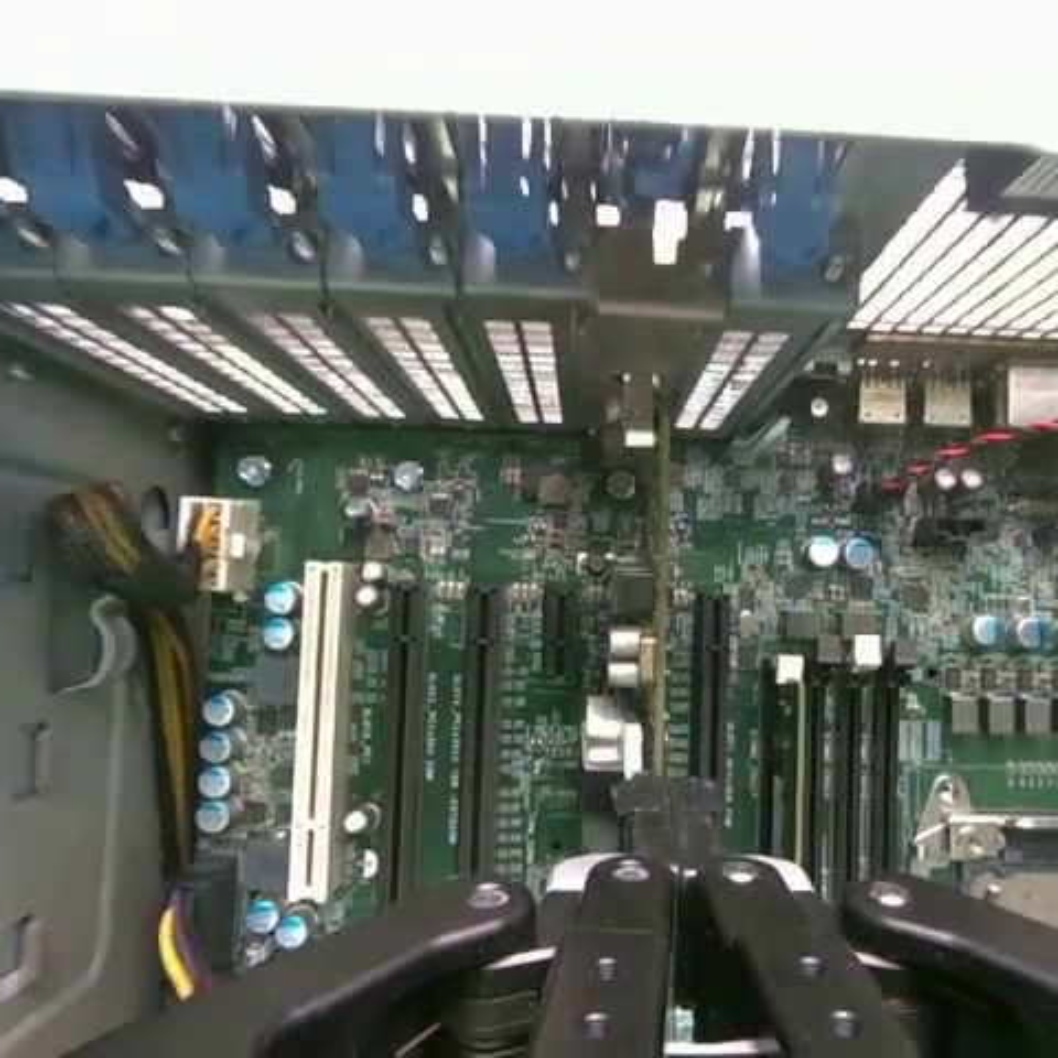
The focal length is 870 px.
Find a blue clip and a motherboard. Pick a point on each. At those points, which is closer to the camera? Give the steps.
Blue clip: pixel (65, 159), depth ~ 11.7 cm
Motherboard: pixel (931, 677), depth ~ 24.2 cm
Compare the depths: 11.7 < 24.2
Answer: blue clip
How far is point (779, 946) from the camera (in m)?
0.091
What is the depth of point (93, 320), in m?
0.152
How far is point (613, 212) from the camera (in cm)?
13.2
